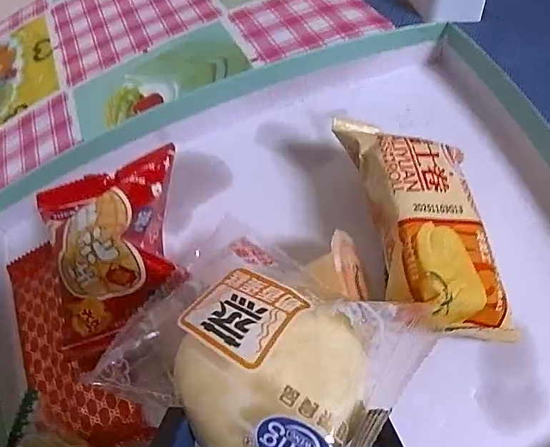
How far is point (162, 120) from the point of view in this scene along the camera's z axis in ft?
0.740

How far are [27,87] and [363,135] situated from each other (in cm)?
26.9

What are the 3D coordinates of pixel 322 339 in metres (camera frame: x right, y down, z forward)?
(0.012, 0.028, 0.104)

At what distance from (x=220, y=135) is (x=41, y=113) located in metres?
0.148

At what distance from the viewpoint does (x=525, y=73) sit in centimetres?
24.5

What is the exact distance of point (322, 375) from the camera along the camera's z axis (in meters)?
0.099

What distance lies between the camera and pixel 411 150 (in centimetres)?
17.1

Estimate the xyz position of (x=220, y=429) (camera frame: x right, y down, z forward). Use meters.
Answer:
(-0.013, 0.049, 0.096)

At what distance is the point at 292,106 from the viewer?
0.789 ft

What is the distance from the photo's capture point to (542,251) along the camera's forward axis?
18.2 cm

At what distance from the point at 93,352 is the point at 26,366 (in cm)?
4.5

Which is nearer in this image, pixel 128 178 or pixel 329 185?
pixel 128 178

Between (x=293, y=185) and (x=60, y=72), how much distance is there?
217 millimetres

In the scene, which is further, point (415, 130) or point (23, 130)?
point (23, 130)

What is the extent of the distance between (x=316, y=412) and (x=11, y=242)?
21.4 cm

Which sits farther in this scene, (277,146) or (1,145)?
(1,145)

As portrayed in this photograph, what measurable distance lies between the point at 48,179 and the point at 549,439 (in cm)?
27.8

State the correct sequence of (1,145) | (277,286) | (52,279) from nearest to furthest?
(277,286), (52,279), (1,145)

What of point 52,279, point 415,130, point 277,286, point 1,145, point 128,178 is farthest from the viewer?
point 1,145

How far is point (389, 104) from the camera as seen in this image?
0.234 meters

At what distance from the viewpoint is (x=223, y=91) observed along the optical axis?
22.6 centimetres

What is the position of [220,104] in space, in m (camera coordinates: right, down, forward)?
(-0.029, -0.065, 0.231)

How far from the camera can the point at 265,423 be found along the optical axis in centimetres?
9.3
